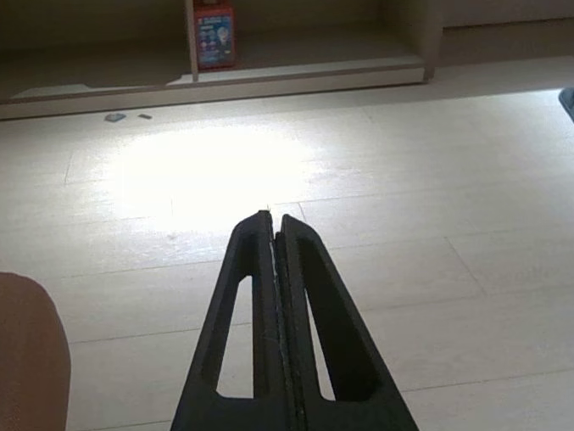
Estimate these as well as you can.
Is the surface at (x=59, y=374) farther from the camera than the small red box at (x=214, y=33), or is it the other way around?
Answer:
The small red box at (x=214, y=33)
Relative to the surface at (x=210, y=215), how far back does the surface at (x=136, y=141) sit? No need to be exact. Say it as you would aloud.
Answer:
Thirty centimetres
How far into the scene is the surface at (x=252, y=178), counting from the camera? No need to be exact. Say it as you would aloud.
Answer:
One hundred forty-six centimetres
